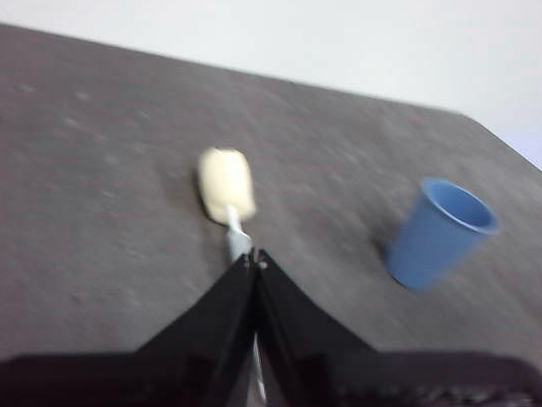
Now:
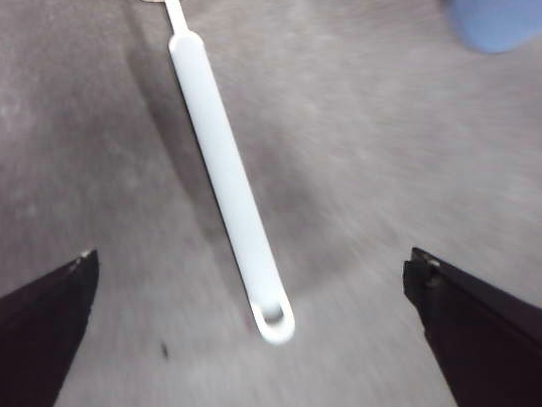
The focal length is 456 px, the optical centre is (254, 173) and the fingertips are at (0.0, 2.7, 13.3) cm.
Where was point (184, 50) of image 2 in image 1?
[240, 240]
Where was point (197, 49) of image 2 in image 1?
[247, 241]
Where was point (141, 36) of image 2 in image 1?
[209, 237]
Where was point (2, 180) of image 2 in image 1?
[123, 284]
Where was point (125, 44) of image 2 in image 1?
[200, 239]
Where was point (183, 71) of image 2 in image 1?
[236, 250]
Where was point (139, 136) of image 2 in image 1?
[201, 281]
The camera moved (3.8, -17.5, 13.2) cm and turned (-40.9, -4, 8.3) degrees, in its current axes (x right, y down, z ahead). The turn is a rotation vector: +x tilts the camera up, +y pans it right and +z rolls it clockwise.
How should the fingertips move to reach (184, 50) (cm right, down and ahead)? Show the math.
In image 1: (240, 240)
Lens distortion: small
Without the rotation = (240, 240) rotated by (40.9, 4, -8.3) degrees = (258, -118)
Disparity in y = -118 - 50 = -168 px
Pixels from centre = -118 - 173 = -291 px
Depth = (focal length * move down - pixels from centre * move ahead) / disparity = (456 * (-17.5) - (-291) * 13.2) / (-168) = (-7980 - (-3841.2)) / (-168) = -4138.8 / (-168) = 24.6 cm
Right of the camera = (x - centre x) * depth / focal length = (184 - 254) * 24.6 / 456 = -3.8 cm
Down from the camera = (y - centre y) * depth / focal length = (50 - 173) * 24.6 / 456 = -6.6 cm
From the fingertips = (right, down, depth) - fingertips = (-3.8, -6.6, 24.6) - (0.0, 2.7, 13.3) = (-3.8, -9.3, 11.3) cm
Is that point where the fingertips would close? no
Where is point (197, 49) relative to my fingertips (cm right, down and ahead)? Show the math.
In image 1: (247, 241)
Lens distortion: small
Without the rotation = (247, 241) rotated by (40.9, 4, -8.3) degrees = (266, -118)
Disparity in y = -118 - 49 = -167 px
Pixels from centre = -118 - 173 = -291 px
Depth = (focal length * move down - pixels from centre * move ahead) / disparity = (456 * (-17.5) - (-291) * 13.2) / (-167) = (-7980 - (-3841.2)) / (-167) = -4138.8 / (-167) = 24.8 cm
Right of the camera = (x - centre x) * depth / focal length = (197 - 254) * 24.8 / 456 = -3.1 cm
Down from the camera = (y - centre y) * depth / focal length = (49 - 173) * 24.8 / 456 = -6.7 cm
From the fingertips = (right, down, depth) - fingertips = (-3.1, -6.7, 24.8) - (0.0, 2.7, 13.3) = (-3.1, -9.4, 11.5) cm
Is that point where the fingertips would close? no
